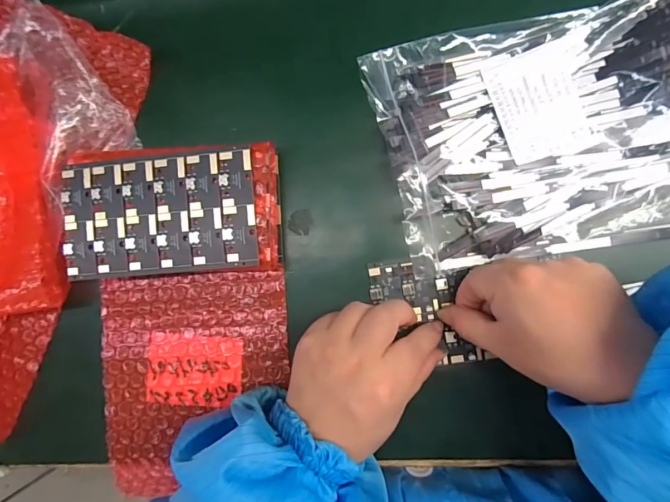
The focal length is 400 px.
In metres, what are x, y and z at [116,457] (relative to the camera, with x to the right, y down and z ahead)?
(-0.163, 0.154, 0.285)

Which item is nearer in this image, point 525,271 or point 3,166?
point 525,271

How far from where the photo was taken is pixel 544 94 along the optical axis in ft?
0.881

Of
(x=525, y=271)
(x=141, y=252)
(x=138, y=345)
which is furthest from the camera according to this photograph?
(x=138, y=345)

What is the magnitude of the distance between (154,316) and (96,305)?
0.161ft

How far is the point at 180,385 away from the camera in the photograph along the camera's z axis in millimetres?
283

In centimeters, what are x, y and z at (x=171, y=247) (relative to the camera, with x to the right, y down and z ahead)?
(-10.9, -0.2, 25.8)

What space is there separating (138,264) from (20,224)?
96 mm

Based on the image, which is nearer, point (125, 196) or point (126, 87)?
point (125, 196)

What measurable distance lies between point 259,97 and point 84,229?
155 mm

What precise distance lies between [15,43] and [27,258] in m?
0.167

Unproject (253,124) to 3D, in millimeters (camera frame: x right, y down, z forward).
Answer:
(-61, -95, 293)

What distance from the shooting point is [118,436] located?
28.4cm

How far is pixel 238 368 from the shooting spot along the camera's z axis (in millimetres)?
282

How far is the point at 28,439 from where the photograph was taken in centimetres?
29.6

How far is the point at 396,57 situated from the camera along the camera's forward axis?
267mm

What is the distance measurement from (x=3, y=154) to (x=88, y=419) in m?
0.207

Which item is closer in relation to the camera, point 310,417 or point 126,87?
point 310,417

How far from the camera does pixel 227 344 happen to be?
0.281m

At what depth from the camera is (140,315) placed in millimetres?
289

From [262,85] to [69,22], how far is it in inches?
5.96

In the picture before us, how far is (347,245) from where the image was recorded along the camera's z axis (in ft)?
0.923

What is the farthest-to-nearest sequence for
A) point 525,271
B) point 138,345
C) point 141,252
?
point 138,345
point 141,252
point 525,271
